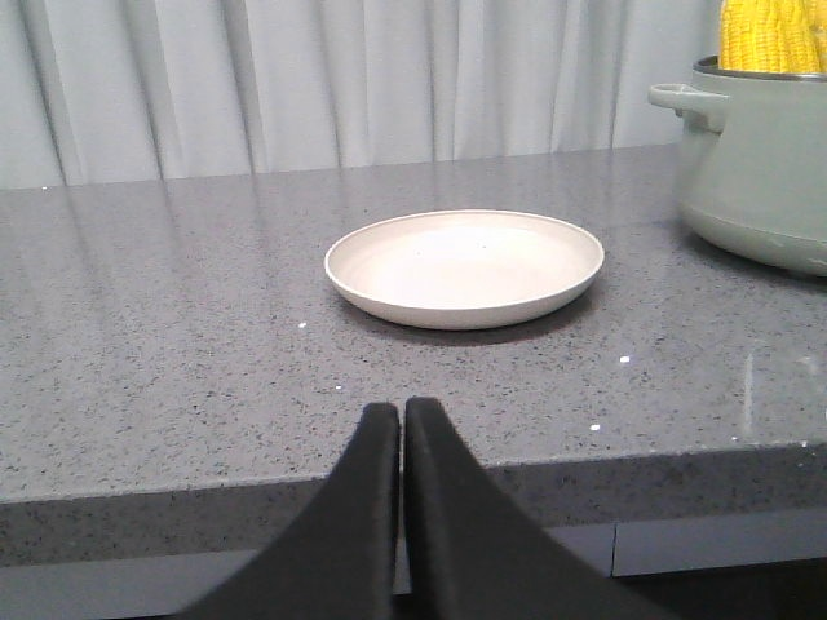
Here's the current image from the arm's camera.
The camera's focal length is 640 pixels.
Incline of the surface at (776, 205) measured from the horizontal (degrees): 87
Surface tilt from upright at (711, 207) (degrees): 1
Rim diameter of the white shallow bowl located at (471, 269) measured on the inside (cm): 18.9
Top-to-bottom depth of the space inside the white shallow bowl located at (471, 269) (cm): 2.2
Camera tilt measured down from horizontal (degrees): 26
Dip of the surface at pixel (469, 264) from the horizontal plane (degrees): 2
